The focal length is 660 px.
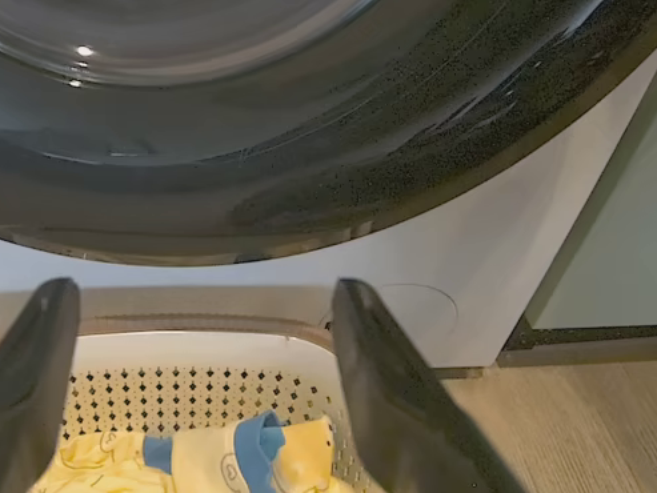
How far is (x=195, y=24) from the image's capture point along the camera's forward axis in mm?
330

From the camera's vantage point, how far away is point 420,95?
0.34m

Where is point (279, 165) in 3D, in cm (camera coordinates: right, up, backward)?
(-2.7, 4.3, -35.6)

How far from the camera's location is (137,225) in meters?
0.36

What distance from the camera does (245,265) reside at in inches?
18.54

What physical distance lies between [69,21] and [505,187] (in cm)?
29.1

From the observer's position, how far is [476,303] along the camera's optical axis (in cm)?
54.6

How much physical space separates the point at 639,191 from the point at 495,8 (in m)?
0.22

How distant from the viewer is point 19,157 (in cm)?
32.5

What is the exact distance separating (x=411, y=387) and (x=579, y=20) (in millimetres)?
284

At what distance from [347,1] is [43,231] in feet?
0.68

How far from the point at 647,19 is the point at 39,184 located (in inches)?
12.13

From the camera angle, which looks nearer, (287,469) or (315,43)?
(315,43)

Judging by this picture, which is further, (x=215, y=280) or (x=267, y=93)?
(x=215, y=280)

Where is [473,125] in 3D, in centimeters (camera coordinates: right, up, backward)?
(7.3, 6.1, -34.9)

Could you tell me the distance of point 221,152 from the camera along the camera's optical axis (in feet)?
1.14

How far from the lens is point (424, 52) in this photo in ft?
1.07

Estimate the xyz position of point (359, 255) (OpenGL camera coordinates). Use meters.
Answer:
(0.020, -0.007, -0.480)

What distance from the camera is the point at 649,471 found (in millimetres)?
606
